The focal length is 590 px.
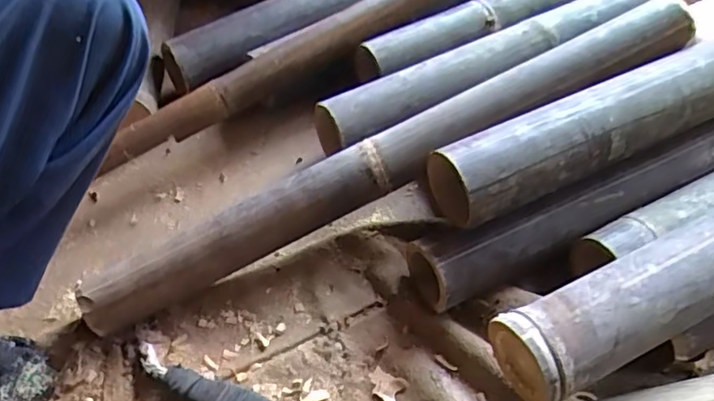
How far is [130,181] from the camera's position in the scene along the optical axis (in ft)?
2.292

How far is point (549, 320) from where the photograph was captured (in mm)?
426

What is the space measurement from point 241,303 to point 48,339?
19.0cm

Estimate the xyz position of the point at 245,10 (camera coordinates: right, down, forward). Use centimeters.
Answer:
(-14.4, -24.4, 77.4)

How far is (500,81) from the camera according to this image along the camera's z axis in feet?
2.003

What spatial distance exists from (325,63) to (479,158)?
0.928ft

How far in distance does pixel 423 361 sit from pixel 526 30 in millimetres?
438

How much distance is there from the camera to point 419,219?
636 millimetres

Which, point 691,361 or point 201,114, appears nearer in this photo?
point 691,361

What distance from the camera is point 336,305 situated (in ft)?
1.891

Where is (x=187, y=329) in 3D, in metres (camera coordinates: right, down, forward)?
(-0.166, 0.126, 0.564)

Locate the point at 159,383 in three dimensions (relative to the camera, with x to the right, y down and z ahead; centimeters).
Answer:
(-18.1, 16.8, 52.5)

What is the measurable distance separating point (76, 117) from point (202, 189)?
30.5 cm

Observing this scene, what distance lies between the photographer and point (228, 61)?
72.1 cm

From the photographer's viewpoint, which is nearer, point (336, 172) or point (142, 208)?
point (336, 172)

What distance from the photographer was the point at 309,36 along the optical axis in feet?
2.379

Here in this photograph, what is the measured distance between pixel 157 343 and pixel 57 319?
119 mm

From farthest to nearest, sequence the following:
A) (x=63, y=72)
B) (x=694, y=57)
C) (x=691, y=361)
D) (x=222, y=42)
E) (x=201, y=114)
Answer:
(x=222, y=42), (x=201, y=114), (x=694, y=57), (x=691, y=361), (x=63, y=72)

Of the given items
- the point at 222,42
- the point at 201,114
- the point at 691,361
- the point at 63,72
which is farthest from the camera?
the point at 222,42

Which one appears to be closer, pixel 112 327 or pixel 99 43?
pixel 99 43

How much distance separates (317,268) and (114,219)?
0.804 feet

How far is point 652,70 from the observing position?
58.4 centimetres

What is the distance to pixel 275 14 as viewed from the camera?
782mm
